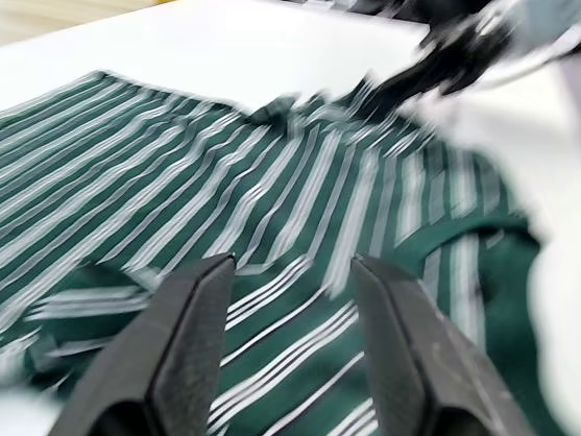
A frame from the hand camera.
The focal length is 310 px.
> depth from camera for the striped cloth near (255,189)
Reply in plain English.
24.7 cm from the camera.
> How far away does the spot at (173,114) sit from the point where this was shot? Reply in plain English.
Depth: 32.8 cm.
> At what distance from the camera does the spot at (94,159) appear? Reply in plain English.
26.2 cm, roughly.
> Guess how far the spot at (24,135) is from the lens. Reply in plain English.
27.7 cm, roughly.
> Pick the nearer of the spot at (334,310) and the spot at (451,81). Reply in plain English.
Looks like the spot at (334,310).
> the depth at the spot at (323,286)? Reply in plain English.
18.7 cm, roughly.
> what's the real distance the spot at (173,114) to the striped cloth near (255,189)
Reply in plain English.
Estimated: 15.0 cm.
